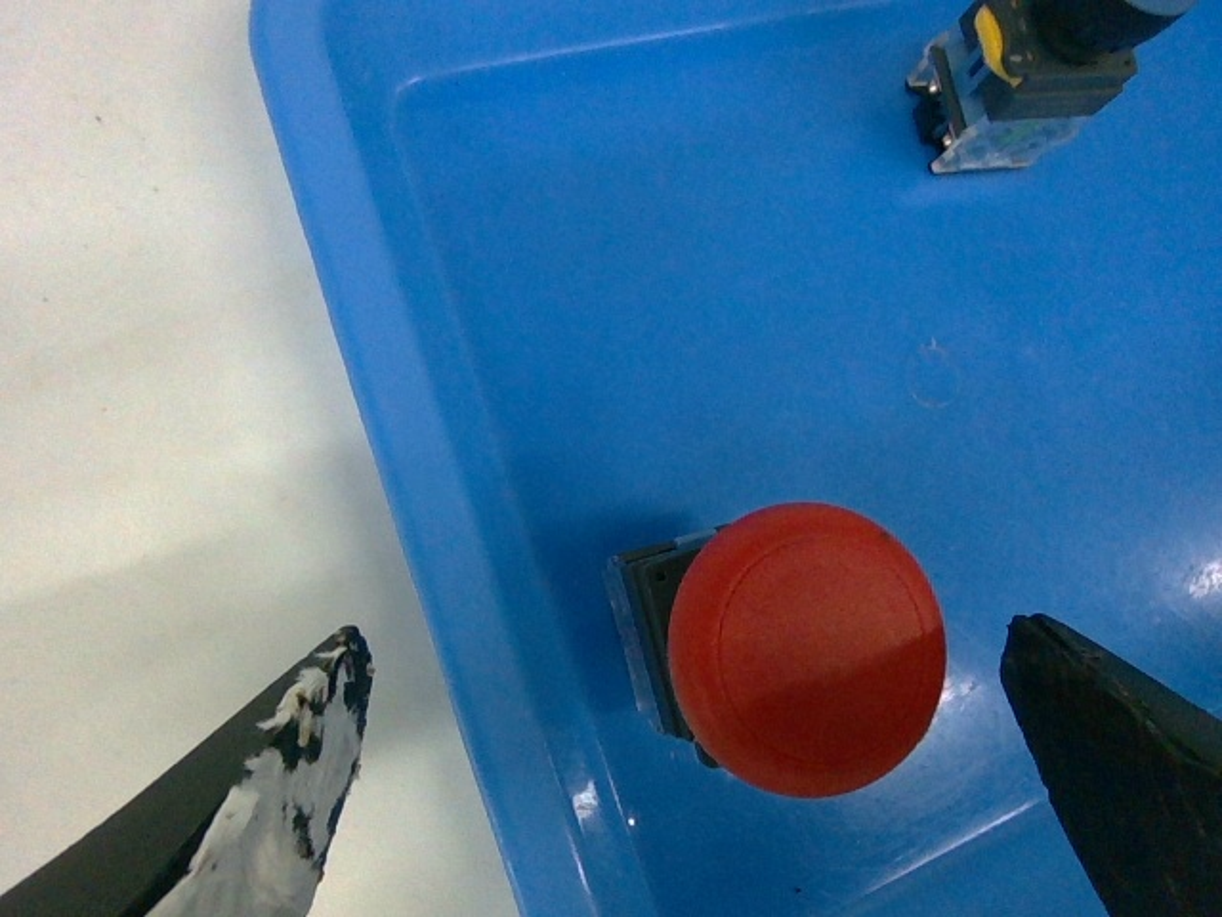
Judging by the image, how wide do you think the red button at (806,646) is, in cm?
Best guess: 3.7 centimeters.

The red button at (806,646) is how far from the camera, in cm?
About 9.9 centimeters.

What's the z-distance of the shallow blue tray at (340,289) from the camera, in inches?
Approximately 5.6 inches.

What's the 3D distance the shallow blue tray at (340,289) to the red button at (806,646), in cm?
Around 10.3 centimeters, point to point.

